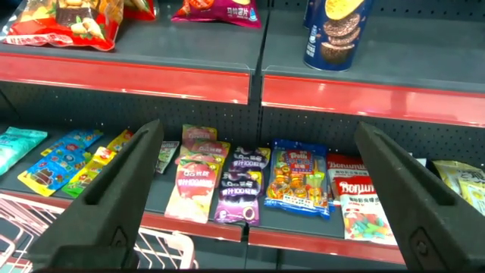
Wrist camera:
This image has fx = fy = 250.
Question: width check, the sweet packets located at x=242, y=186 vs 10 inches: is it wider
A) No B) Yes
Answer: A)

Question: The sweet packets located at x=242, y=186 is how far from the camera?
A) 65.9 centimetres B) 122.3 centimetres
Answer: A)

